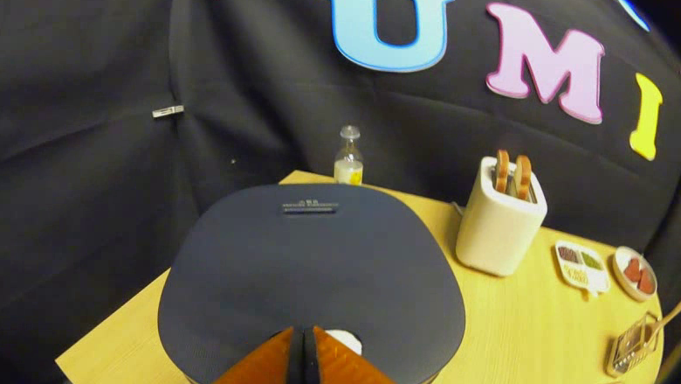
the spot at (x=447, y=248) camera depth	21 in
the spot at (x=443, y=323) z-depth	6 in
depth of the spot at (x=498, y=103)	24 in
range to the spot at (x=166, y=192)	32 in
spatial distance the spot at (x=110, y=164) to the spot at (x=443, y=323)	34 in
